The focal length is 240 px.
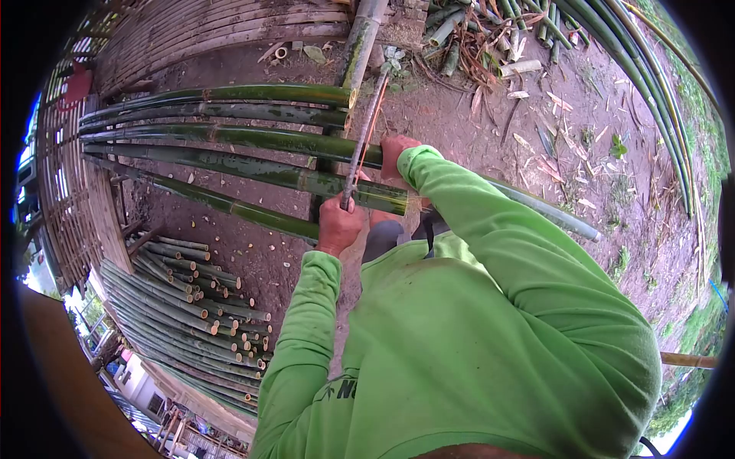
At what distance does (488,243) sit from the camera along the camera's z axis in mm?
247

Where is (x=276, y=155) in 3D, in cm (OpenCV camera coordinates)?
(-51.9, -39.4, 113.0)

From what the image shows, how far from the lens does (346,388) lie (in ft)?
0.67

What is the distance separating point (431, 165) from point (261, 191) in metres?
1.15

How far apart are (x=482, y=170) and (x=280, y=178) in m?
1.01

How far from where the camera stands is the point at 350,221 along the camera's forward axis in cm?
39.3

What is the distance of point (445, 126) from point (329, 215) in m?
0.90

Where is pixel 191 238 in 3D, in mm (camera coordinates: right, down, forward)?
(-1373, 61, 1380)

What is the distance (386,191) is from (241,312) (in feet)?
3.85

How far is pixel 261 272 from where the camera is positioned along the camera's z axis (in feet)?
4.71

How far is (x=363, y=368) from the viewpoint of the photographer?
0.679ft

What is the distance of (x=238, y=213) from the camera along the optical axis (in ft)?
1.93

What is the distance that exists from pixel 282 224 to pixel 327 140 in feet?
0.83

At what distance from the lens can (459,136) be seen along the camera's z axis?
1.05m

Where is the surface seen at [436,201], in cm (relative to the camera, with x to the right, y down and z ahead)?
(9.4, -4.3, 34.7)

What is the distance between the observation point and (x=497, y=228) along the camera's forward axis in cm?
24.4

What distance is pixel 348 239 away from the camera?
1.307 ft

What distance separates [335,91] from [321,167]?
0.20 meters
